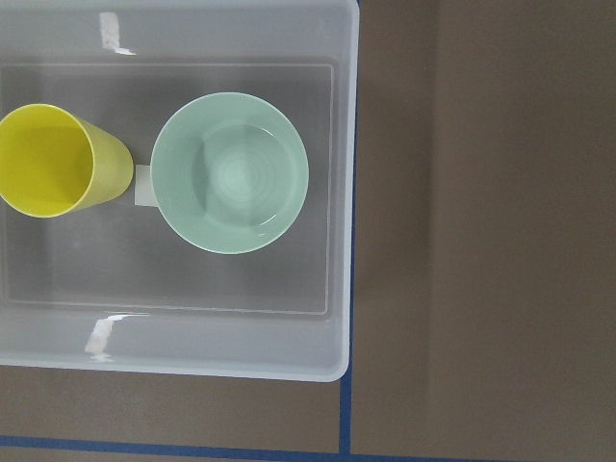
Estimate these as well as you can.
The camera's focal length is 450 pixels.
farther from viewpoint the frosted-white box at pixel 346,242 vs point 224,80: point 224,80
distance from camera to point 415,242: 37.9 centimetres
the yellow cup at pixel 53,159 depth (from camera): 35.9 centimetres
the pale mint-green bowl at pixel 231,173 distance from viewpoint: 38.2 centimetres
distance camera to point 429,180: 37.3 centimetres
